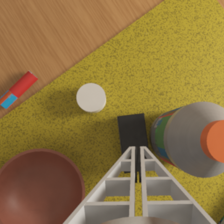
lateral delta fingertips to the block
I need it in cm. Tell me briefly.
Roughly 0.5 cm to the left for the block.
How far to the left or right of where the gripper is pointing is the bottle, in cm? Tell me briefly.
4.6 cm to the right, approximately.
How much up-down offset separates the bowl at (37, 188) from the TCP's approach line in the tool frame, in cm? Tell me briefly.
Estimate: 10.1 cm down.
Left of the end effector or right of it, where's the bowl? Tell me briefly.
Left!
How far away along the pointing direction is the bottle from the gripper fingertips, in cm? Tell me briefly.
The bottle is 1.3 cm ahead.
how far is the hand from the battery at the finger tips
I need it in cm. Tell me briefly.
I estimate 18.5 cm.
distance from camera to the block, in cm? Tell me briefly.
Approximately 28.9 cm.
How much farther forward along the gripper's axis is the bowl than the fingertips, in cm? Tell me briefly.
8.3 cm from the fingertips.
